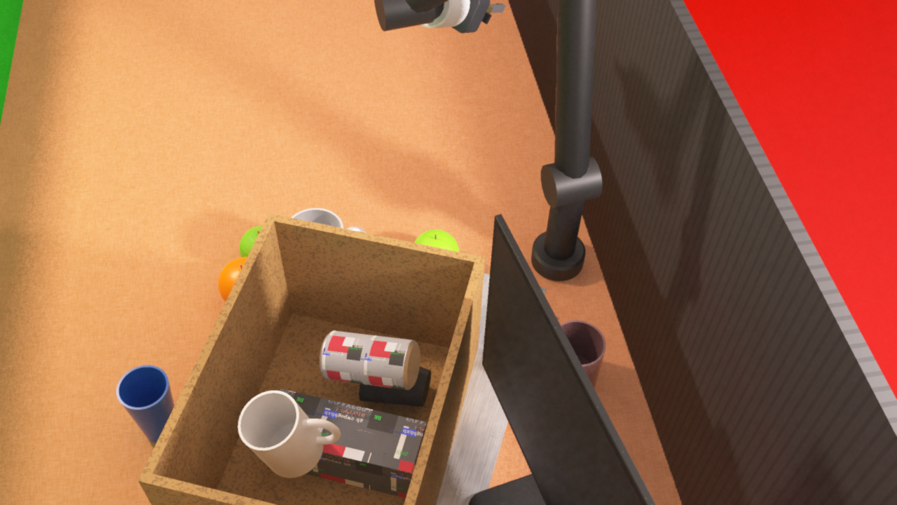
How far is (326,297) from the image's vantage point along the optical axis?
1.360 metres

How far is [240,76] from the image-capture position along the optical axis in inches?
69.34

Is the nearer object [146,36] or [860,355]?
[860,355]

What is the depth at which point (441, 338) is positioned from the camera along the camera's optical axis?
1371 millimetres

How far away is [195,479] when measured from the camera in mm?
1155

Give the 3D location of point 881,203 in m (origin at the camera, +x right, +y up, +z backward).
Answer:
(1.192, 0.134, -2.559)

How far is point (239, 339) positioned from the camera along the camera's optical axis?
3.967ft

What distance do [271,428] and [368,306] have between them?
245mm

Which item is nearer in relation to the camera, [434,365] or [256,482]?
[256,482]

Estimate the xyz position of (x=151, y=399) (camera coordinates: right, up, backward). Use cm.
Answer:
(-41.0, -20.2, -128.0)

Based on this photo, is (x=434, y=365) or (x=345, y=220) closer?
(x=434, y=365)

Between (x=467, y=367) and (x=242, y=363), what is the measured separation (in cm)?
30.6

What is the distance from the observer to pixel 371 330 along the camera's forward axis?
1400mm

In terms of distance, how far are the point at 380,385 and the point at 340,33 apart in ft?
2.889

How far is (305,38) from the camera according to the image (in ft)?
6.024

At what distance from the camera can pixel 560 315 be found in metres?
1.430

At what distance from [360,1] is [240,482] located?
1.065 meters
